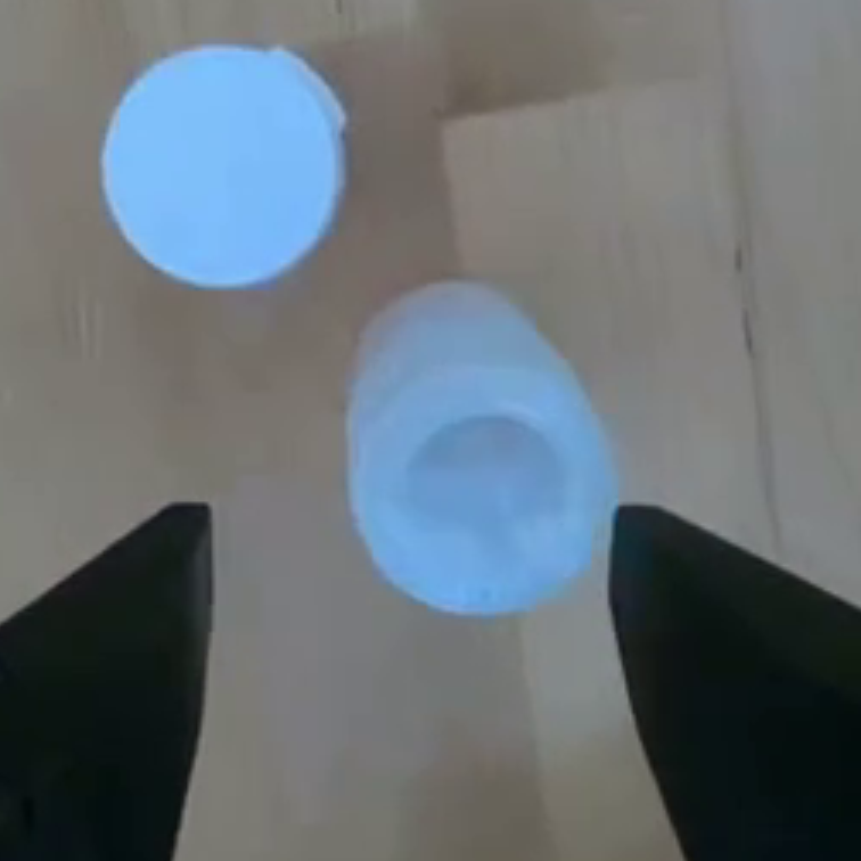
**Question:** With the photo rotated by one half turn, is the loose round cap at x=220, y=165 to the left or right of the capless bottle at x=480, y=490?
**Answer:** right

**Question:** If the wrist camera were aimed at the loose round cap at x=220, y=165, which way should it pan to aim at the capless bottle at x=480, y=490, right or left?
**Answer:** right

